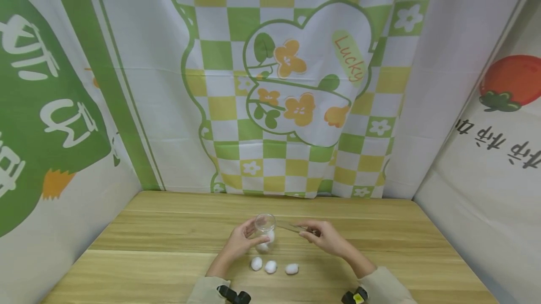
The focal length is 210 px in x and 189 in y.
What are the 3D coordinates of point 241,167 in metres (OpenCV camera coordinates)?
(-0.111, 0.056, 0.654)

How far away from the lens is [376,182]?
2.352 feet

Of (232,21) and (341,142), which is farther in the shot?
(341,142)

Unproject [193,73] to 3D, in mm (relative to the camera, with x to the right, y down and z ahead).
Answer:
(-200, -207, 495)

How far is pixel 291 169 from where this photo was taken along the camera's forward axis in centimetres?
67.1

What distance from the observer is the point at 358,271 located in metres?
0.398

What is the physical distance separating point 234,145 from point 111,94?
35.3cm

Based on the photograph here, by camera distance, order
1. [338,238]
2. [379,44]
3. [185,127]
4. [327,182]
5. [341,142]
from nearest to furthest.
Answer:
[338,238]
[379,44]
[185,127]
[341,142]
[327,182]

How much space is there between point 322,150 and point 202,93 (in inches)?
14.79

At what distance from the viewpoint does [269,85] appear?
53.3 centimetres

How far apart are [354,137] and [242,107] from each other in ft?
1.146

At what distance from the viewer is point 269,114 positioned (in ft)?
1.899

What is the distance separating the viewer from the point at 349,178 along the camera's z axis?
0.719 metres

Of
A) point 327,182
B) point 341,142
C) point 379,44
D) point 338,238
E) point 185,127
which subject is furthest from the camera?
point 327,182

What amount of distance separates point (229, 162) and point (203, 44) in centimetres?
35.8

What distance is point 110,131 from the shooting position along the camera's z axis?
0.604m

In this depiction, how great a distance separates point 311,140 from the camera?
604 mm

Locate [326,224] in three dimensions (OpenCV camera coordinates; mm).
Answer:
(109, 178, 453)

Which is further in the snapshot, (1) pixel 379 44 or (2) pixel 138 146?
(2) pixel 138 146

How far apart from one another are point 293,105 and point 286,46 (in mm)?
153

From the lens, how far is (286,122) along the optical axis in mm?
582

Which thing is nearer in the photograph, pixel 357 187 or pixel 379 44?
pixel 379 44

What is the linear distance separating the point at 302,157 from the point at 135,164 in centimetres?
54.7
